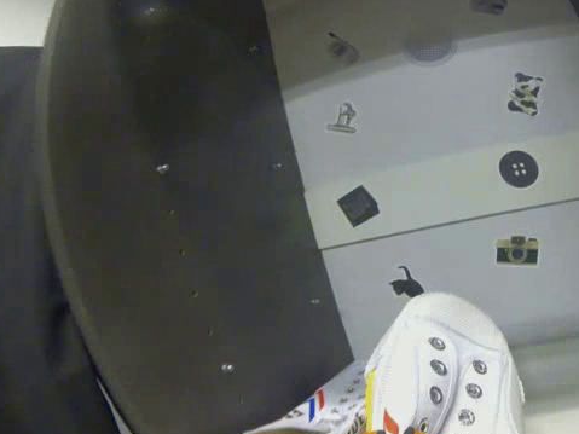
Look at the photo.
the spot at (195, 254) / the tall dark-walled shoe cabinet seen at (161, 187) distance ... 0.06 metres.
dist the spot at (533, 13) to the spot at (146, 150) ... 0.38 metres.
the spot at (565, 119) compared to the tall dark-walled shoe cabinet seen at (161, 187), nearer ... The tall dark-walled shoe cabinet seen at (161, 187).
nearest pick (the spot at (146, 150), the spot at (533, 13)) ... The spot at (146, 150).
